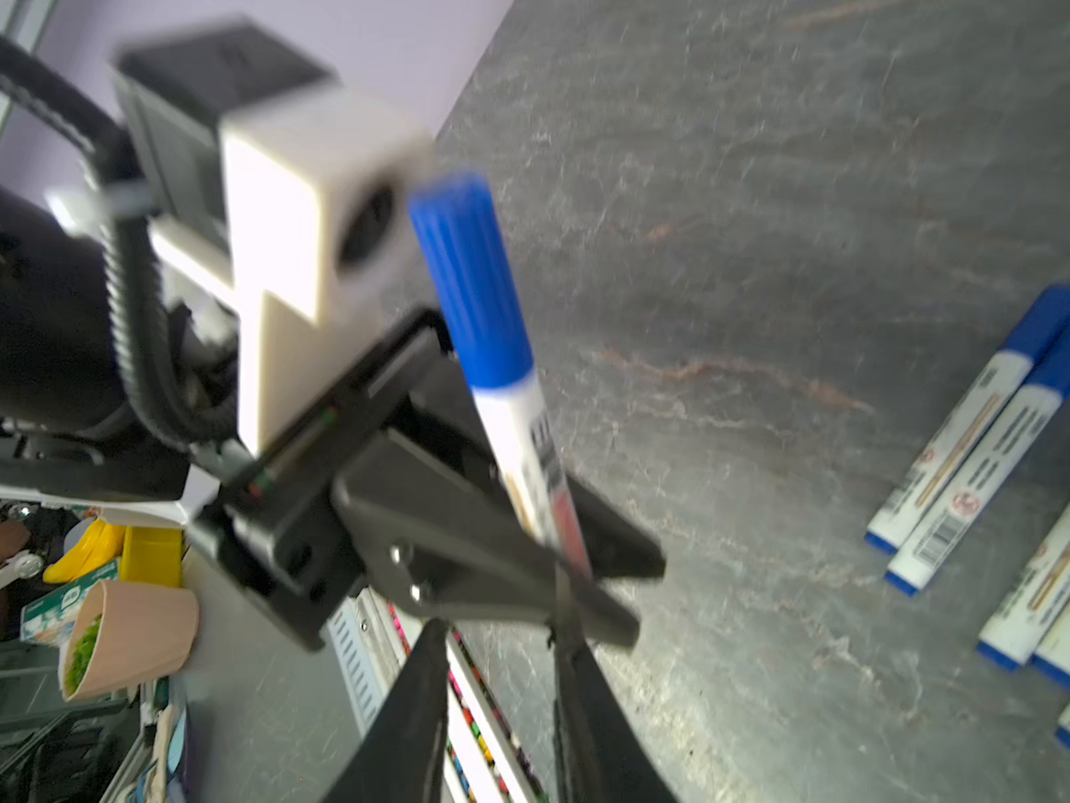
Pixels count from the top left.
The blue cap at (453, 210): how wide? 1.2 centimeters
Which one's nearer, the small cap at (988, 650) or the blue cap at (453, 210)? the blue cap
